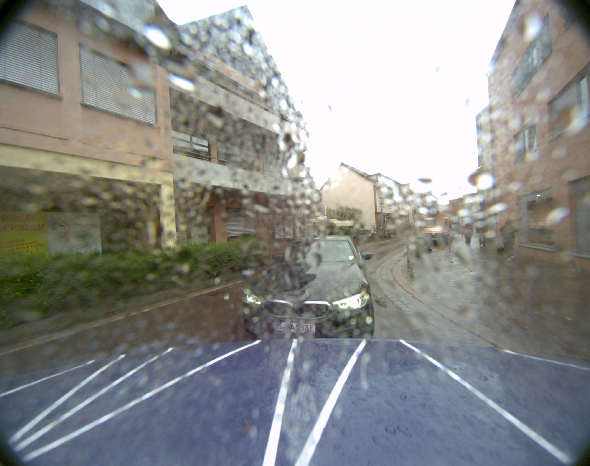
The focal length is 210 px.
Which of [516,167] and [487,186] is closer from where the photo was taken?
[516,167]

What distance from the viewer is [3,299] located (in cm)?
331

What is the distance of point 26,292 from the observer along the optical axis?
3457 millimetres

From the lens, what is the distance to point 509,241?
26.5 feet

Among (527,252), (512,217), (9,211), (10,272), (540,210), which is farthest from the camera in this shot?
(512,217)

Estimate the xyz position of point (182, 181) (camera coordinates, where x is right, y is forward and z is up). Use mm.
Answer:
(-4376, 7970, 2048)

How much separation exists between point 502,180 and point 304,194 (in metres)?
10.8

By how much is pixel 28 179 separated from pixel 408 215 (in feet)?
157

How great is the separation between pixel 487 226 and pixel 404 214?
79.3 feet

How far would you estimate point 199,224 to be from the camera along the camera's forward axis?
976cm

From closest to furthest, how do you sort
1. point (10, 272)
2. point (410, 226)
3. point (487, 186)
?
point (10, 272)
point (487, 186)
point (410, 226)

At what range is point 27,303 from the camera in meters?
3.52

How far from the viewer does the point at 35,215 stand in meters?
6.29

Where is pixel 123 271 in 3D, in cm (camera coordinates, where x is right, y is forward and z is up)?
(-391, 468, -81)

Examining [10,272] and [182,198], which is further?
[182,198]

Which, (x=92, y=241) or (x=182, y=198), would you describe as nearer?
(x=92, y=241)

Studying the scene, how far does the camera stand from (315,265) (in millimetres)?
5270

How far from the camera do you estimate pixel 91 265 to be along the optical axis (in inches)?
166

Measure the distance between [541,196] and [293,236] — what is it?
11.8 m

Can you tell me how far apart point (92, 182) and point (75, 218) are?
2861 mm

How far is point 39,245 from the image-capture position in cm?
639

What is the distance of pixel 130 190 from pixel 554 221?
45.9ft

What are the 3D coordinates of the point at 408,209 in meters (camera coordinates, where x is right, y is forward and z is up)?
(22.90, 42.40, 5.35)
